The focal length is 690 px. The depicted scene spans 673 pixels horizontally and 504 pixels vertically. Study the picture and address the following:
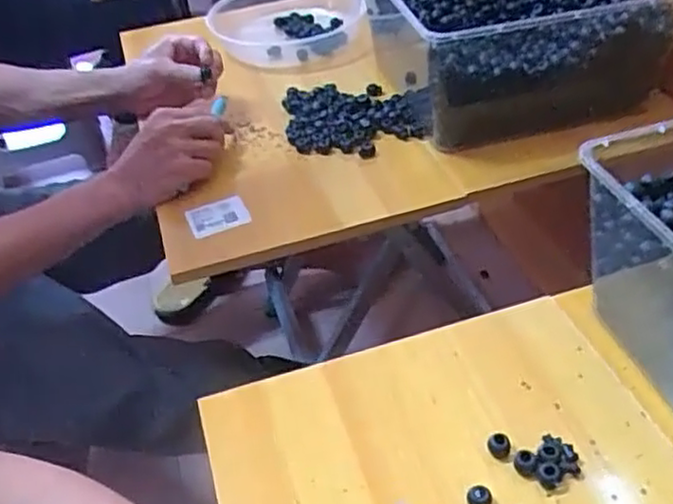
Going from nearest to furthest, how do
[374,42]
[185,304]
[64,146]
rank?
[374,42]
[185,304]
[64,146]

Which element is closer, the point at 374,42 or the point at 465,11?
the point at 465,11

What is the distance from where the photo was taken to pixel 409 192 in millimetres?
781

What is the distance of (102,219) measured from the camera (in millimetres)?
685

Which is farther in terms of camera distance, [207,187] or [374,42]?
[374,42]

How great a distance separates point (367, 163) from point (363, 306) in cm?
48.6

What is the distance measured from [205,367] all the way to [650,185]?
0.503m

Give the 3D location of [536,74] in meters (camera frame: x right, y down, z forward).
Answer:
(0.214, -0.190, 0.739)

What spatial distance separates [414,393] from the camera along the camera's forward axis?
20.01 inches

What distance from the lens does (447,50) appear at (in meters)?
0.716

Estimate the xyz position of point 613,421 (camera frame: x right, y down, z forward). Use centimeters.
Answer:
(19.2, 11.7, 48.1)

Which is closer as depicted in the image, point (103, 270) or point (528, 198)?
point (103, 270)

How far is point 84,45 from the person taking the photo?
1.498 m

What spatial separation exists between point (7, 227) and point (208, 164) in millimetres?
202

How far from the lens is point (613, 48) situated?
0.730m

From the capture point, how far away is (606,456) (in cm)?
46.4

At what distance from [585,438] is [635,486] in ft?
0.140

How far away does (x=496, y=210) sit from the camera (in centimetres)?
136.3

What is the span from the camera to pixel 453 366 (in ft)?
1.727

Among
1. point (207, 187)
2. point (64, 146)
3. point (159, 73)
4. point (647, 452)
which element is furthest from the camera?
point (64, 146)

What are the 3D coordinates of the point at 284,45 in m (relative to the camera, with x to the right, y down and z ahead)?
(-0.069, -0.277, 0.928)

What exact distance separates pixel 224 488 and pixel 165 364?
325 mm

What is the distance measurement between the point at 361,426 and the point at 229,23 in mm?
776
